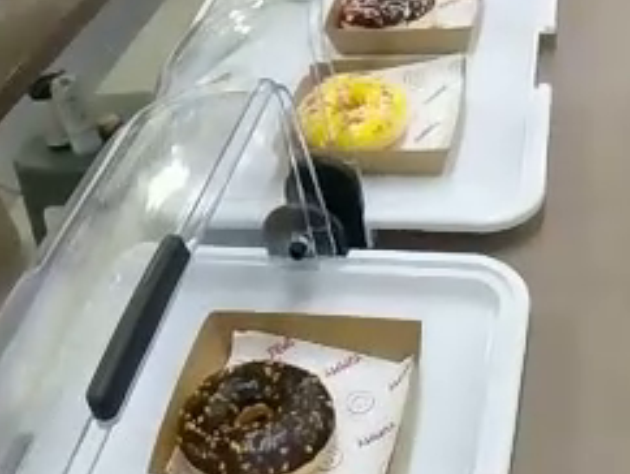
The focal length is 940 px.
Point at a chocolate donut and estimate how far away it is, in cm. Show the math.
Position in the image: (256, 428)
Opposite edges: (180, 417), (331, 429)
Size in pixels = √((331 - 180)² + (429 - 417)²) = 151 px
Actual size ≈ 8.9 cm
Depth = focal length × actual size / size in pixels = 940 × 8.9 / 151 = 55.4 cm
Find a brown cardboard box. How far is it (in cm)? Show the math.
Position in the image: (376, 337)
Opposite edges: (174, 395), (412, 419)
Size in pixels = √((412 - 174)² + (419 - 395)²) = 239 px
Actual size ≈ 14.6 cm
Depth = focal length × actual size / size in pixels = 940 × 14.6 / 239 = 57.4 cm
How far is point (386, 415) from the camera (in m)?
0.561
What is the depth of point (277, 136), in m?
0.656
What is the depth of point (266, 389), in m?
0.561
